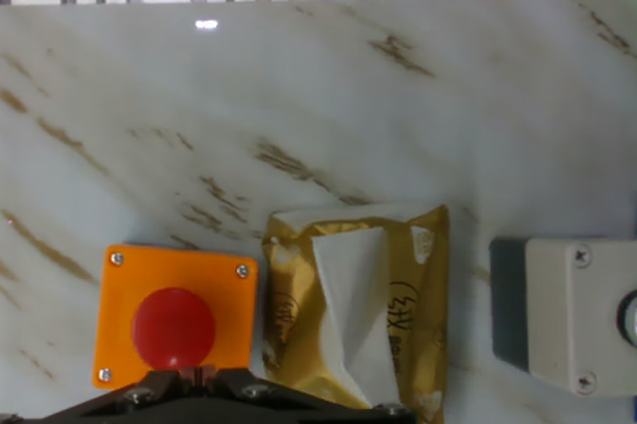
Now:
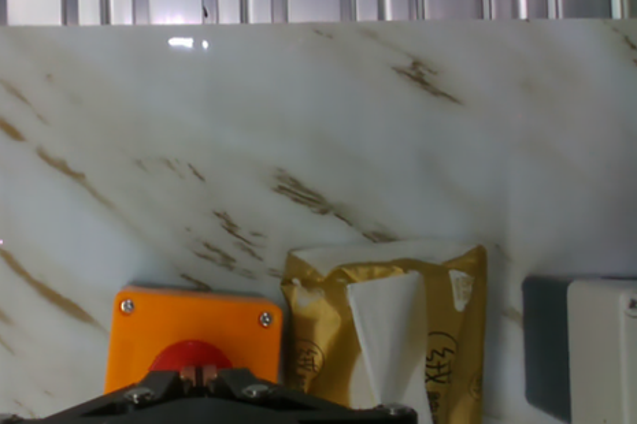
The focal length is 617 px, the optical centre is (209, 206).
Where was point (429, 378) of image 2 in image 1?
[391, 323]
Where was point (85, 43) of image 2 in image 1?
[84, 21]
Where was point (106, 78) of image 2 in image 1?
[101, 54]
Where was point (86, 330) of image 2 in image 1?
[84, 285]
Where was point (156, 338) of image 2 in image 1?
[143, 287]
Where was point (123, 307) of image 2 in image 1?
[113, 259]
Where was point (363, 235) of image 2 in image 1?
[339, 199]
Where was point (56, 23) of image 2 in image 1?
[56, 3]
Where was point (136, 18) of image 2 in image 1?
out of view
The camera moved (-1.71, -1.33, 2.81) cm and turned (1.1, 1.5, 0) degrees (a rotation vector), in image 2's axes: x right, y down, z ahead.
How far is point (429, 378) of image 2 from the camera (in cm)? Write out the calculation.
Same point in image 1: (391, 323)
Lens distortion: small
With the camera's turn undone = (391, 323) rotated by (-1.1, -1.5, 0) degrees = (374, 334)
Parallax in x = 374 - 429 = -55 px
Pixels from centre = 374 - 209 = 165 px
Depth = (focal length * move right - pixels from centre * move ahead) / parallax = (617 * (-1.71) - 165 * 2.81) / (-55) = (-1055.07 - 463.65) / (-55) = -1518.72 / (-55) = 27.6 cm
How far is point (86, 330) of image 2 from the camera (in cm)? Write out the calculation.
Same point in image 1: (84, 285)
Lens distortion: small
With the camera's turn undone = (84, 285) rotated by (-1.1, -1.5, 0) degrees = (67, 298)
Parallax in y = 298 - 330 = -32 px
Pixels from centre = 298 - 206 = 92 px
Depth = (focal length * move down - pixels from centre * move ahead) / parallax = (617 * (-1.33) - 92 * 2.81) / (-32) = (-820.61 - 258.52) / (-32) = -1079.13 / (-32) = 33.7 cm
